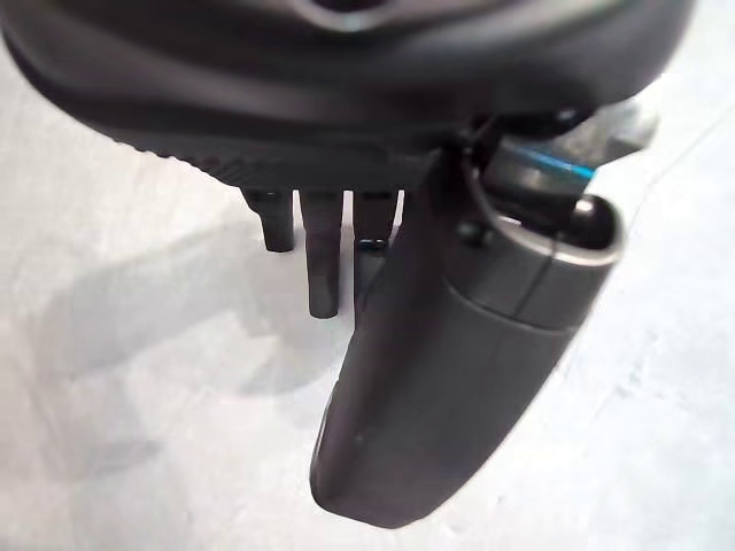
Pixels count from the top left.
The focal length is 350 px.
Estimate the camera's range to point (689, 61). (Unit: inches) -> 4.5 in
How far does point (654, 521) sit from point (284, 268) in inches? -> 7.4 in
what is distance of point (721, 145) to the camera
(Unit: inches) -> 4.4 in
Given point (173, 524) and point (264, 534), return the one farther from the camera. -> Point (173, 524)
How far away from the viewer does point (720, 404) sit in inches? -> 4.4 in
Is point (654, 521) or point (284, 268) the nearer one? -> Point (654, 521)
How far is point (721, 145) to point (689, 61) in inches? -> 1.2 in
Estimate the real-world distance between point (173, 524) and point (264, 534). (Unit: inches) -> 3.4 in
